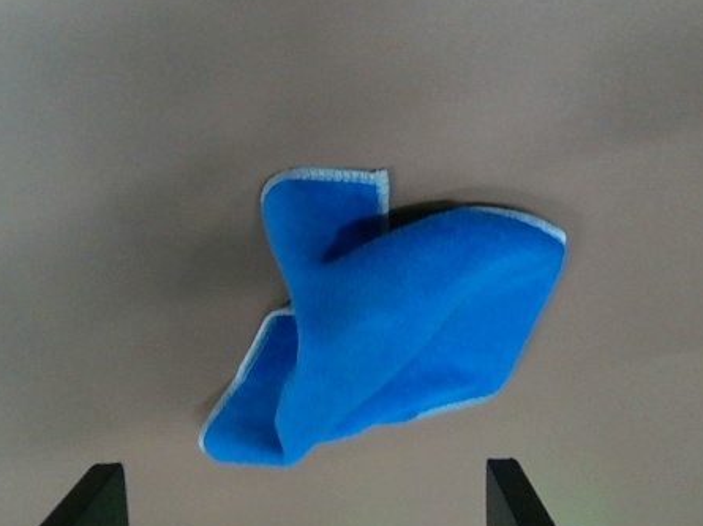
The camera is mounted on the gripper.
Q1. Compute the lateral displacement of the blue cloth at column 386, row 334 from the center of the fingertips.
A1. right by 3 cm

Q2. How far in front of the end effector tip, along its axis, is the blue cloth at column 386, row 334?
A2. 13 cm

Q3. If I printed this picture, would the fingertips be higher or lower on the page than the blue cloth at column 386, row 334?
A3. lower

